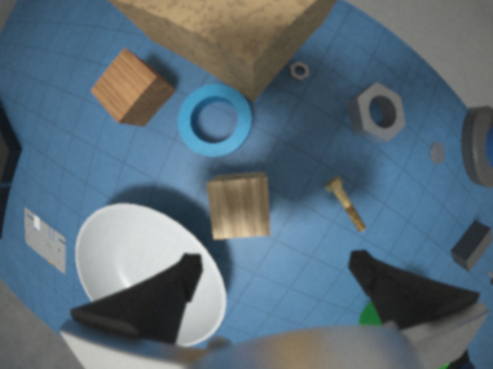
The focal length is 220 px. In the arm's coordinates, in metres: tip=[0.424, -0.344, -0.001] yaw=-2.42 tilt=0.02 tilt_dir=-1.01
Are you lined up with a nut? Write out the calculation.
Nut: pixel (302, 67)
Spot straight below the gripper: (269, 218)
Gap right in the image ≈ 0.025 m
Gap up in the image ≈ 0.115 m
Image right, in the arm's axes = (cos(yaw), sin(yaw)) = (cos(-2.42), sin(-2.42)) = (-0.751, -0.661)
Image up, in the arm's axes = (-sin(yaw), cos(yaw)) = (0.661, -0.751)
Move = gap right × image right + gap up × image up = 0.025 × (-0.751, -0.661) + 0.115 × (0.661, -0.751) = (0.057, -0.103) m
New position = tip + move = (0.424, -0.344) + (0.057, -0.103) = (0.481, -0.447) m
Distance to move = √(0.057² + (-0.103)²) = 0.118 m
Lined up (within 0.02 m)? 0.118 ≥ 0.02, so no
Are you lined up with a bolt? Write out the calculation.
Bolt: pixel (344, 201)
Spot straight below the gripper: (269, 218)
Gap right in the image ≈ 0.056 m
Gap up in the image ≈ 0.016 m
Image right, in the arm's axes = (cos(yaw), sin(yaw)) = (cos(-2.42), sin(-2.42)) = (-0.751, -0.661)
Image up, in the arm's axes = (-sin(yaw), cos(yaw)) = (0.661, -0.751)
Move = gap right × image right + gap up × image up = 0.056 × (-0.751, -0.661) + 0.016 × (0.661, -0.751) = (-0.031, -0.049) m
New position = tip + move = (0.424, -0.344) + (-0.031, -0.049) = (0.393, -0.393) m
Distance to move = √((-0.031)² + (-0.049)²) = 0.058 m
Lined up (within 0.02 m)? 0.058 ≥ 0.02, so no
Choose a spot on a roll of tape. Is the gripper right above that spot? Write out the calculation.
Roll of tape: pixel (193, 114)
Spot straight below the gripper: (269, 218)
Gap right in the image ≈ -0.052 m
Gap up in the image ≈ 0.079 m
Image right, in the arm's axes = (cos(yaw), sin(yaw)) = (cos(-2.42), sin(-2.42)) = (-0.751, -0.661)
Image up, in the arm's axes = (-sin(yaw), cos(yaw)) = (0.661, -0.751)
Move = gap right × image right + gap up × image up = -0.052 × (-0.751, -0.661) + 0.079 × (0.661, -0.751) = (0.091, -0.025) m
New position = tip + move = (0.424, -0.344) + (0.091, -0.025) = (0.515, -0.369) m
Distance to move = √(0.091² + (-0.025)²) = 0.094 m
Lined up (within 0.02 m)? 0.094 ≥ 0.02, so no
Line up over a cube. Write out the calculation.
Cube: pixel (240, 205)
Spot straight below the gripper: (269, 218)
Gap right in the image ≈ -0.020 m
Gap up in the image ≈ 0.020 m
Image right, in the arm's axes = (cos(yaw), sin(yaw)) = (cos(-2.42), sin(-2.42)) = (-0.751, -0.661)
Image up, in the arm's axes = (-sin(yaw), cos(yaw)) = (0.661, -0.751)
Move = gap right × image right + gap up × image up = -0.020 × (-0.751, -0.661) + 0.020 × (0.661, -0.751) = (0.028, -0.002) m
New position = tip + move = (0.424, -0.344) + (0.028, -0.002) = (0.452, -0.346) m
Distance to move = √(0.028² + (-0.002)²) = 0.028 m
Lined up before moving (within 0.02 m)? 0.028 ≥ 0.02, so no
